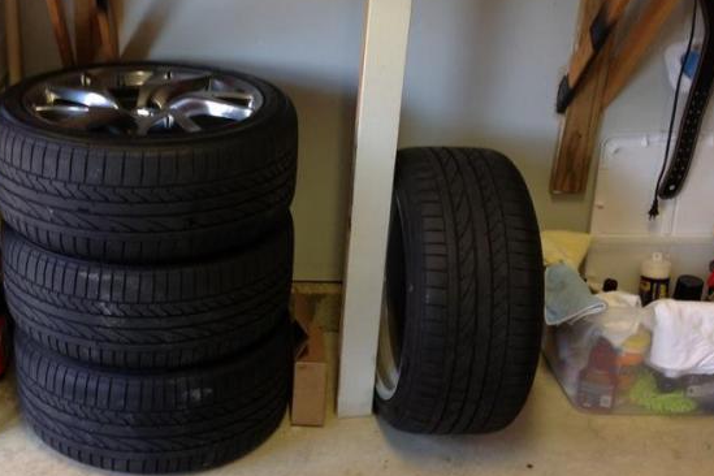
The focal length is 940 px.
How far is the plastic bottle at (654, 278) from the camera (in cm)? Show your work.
Edge pixels: (654, 252), (651, 302)
Physical span ≈ 13.0 cm
Span in pixels = √((654 − 651)² + (302 − 252)²) = 50 px
Distance from the camera = focal length × physical span ÷ span in pixels = 940 × 13.0 ÷ 50 = 244.4 cm
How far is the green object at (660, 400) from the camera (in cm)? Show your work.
Edge pixels: (633, 383), (694, 412)
Physical span ≈ 15.8 cm
Span in pixels = √((694 − 633)² + (412 − 383)²) = 68 px
Distance from the camera = focal length × physical span ÷ span in pixels = 940 × 15.8 ÷ 68 = 218.4 cm
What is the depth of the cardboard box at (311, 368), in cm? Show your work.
Edge pixels: (312, 295), (308, 427)
Physical span ≈ 30.0 cm
Span in pixels = √((312 − 308)² + (427 − 295)²) = 132 px
Distance from the camera = focal length × physical span ÷ span in pixels = 940 × 30.0 ÷ 132 = 213.6 cm
